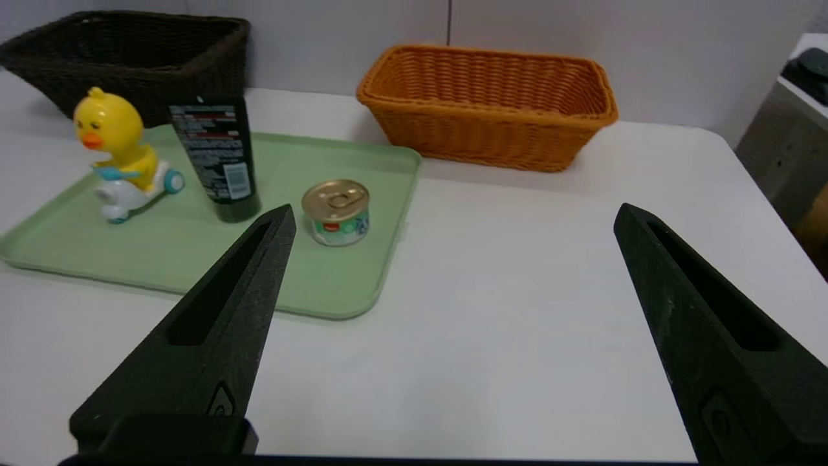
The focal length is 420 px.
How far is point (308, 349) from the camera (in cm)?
32.5
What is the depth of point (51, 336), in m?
0.331
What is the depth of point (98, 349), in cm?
32.2
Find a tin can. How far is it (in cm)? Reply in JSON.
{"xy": [334, 201], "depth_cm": 40.6}
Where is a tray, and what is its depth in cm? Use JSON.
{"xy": [153, 253], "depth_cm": 40.0}
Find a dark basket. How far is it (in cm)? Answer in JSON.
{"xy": [156, 57], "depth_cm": 67.0}
